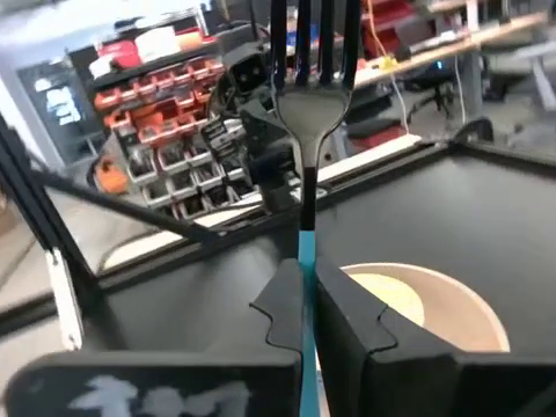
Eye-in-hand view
Which would the camera see as farther away: the spot at (99, 205) or the spot at (364, 271)?
Answer: The spot at (99, 205)
How far is the spot at (125, 141) beyond the spot at (375, 276) as seen from the camera? Roughly is fine.
Answer: 164 centimetres
Next: the spot at (338, 196) or the spot at (521, 286), which is closer to the camera?
Answer: The spot at (521, 286)
Depth estimate for the spot at (287, 228), please. Roughly is fine.
Answer: 62 centimetres
Let me check the distance from the spot at (521, 286) to the spot at (287, 228). Roughly is fine.
Answer: 34 centimetres
